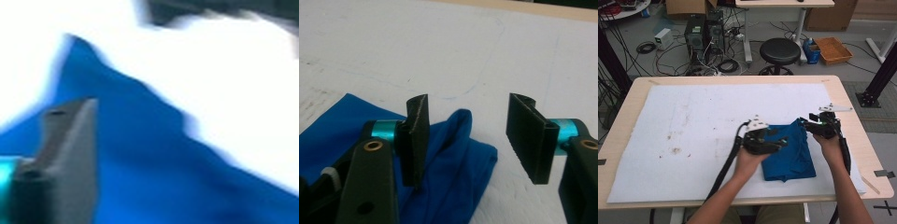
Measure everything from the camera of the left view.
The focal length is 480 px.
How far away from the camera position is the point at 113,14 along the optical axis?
367 millimetres

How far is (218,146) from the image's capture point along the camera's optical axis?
278 millimetres

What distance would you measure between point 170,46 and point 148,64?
3.4 cm

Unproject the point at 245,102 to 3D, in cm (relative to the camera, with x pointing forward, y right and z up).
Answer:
(32.1, 6.5, 0.6)

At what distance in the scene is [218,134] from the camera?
287mm

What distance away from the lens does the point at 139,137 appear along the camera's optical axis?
0.254 m

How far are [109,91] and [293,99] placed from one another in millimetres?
142

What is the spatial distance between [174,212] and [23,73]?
123 mm

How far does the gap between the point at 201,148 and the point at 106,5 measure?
0.163 m

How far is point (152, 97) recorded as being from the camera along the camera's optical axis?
11.17 inches

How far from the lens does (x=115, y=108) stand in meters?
0.266

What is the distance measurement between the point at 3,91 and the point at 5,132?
0.118 ft

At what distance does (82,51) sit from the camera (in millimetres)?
298

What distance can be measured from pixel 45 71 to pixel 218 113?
111mm

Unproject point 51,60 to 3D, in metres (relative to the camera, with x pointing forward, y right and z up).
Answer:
(0.298, -0.060, 0.032)

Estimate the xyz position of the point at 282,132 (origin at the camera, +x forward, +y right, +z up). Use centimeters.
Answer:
(30.6, 8.6, -1.4)

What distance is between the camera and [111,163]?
0.779ft

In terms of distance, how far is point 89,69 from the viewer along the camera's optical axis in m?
0.288
